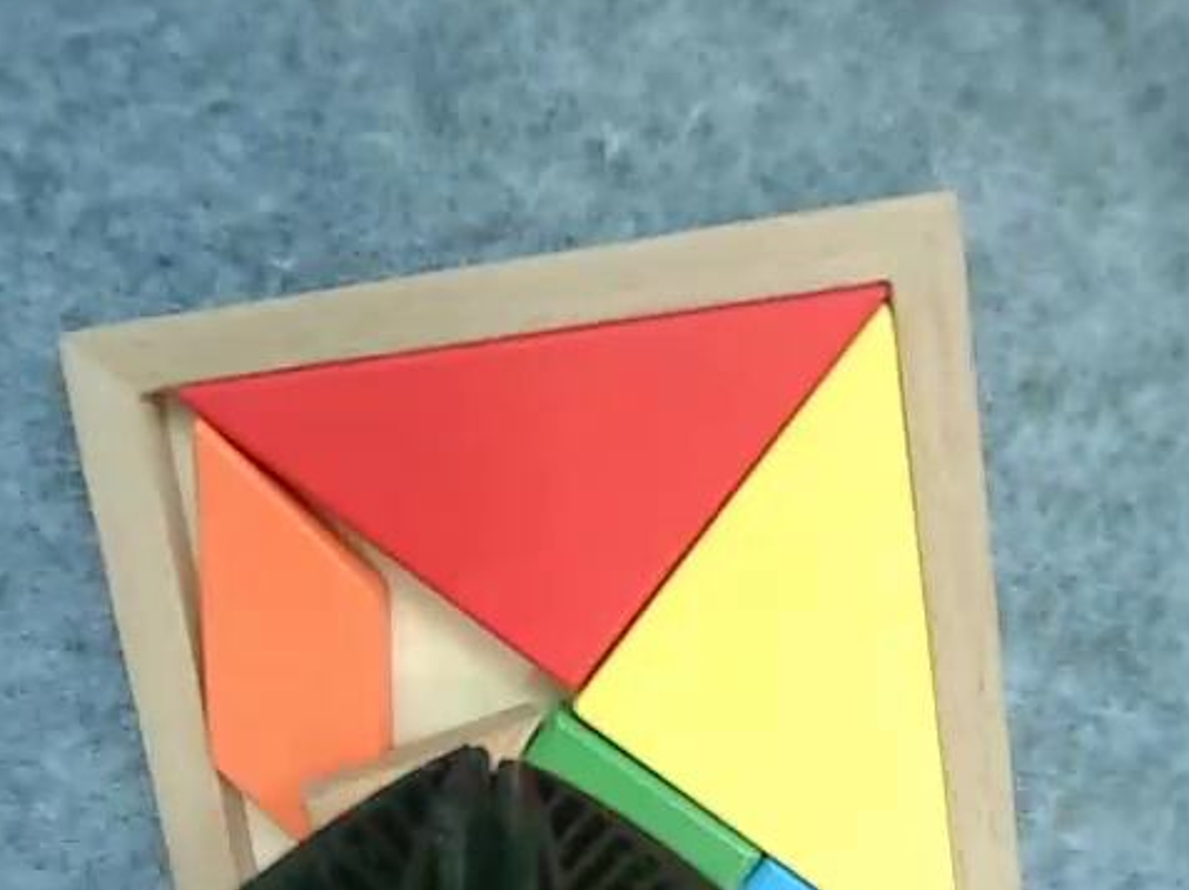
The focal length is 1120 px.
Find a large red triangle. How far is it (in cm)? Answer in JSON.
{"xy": [539, 459], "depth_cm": 15.2}
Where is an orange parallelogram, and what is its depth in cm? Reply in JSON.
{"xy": [292, 649], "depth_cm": 15.9}
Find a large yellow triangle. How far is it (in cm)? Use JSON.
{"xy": [813, 649], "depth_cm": 15.4}
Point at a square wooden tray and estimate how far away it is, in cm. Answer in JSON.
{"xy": [118, 599], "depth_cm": 16.3}
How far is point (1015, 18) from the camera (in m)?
0.148
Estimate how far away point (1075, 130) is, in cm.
15.0
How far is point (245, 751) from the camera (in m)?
0.163
